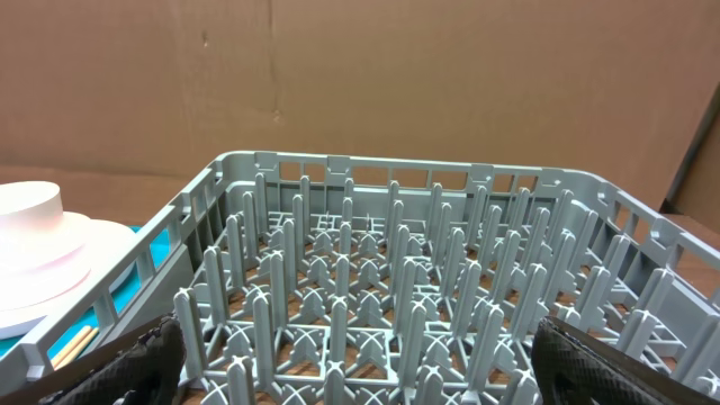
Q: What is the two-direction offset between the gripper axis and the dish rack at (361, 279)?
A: right: 0.1 in; down: 6.3 in
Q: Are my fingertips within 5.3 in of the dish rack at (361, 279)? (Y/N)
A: N
